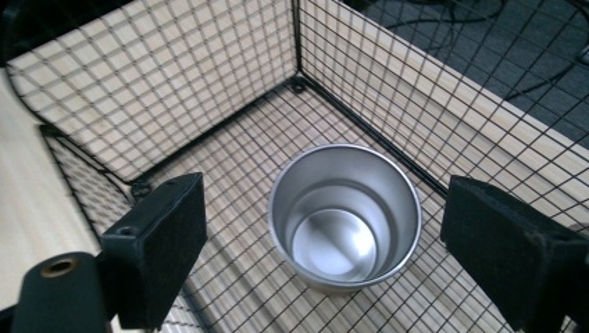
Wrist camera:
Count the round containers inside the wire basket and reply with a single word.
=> One
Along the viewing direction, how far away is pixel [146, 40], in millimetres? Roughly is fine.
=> 361 mm
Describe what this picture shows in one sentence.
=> A silver metal cup stands inside a black wire mesh basket on a light wood-grain surface, with two dark gripper fingers on either side of it.
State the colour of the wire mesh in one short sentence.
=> The wire mesh is black.
